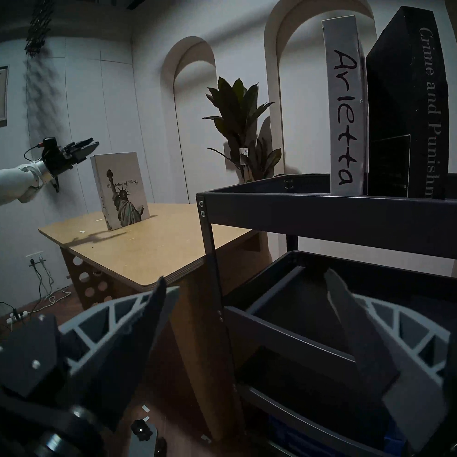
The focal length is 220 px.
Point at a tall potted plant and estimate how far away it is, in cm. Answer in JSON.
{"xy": [234, 100], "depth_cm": 149.1}
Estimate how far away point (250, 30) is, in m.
1.52
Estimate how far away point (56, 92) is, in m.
1.68
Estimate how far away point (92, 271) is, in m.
1.25
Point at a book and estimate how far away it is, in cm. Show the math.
Position in the image: (118, 177)
Opposite edges: (98, 193), (142, 182)
Size in the image = sqrt((142 - 98)^2 + (193 - 182)^2) = 45 px
Real size ≈ 17.2 cm
Distance = focal length * real size / size in the image = 220 * 17.2 / 45 = 84.1 cm
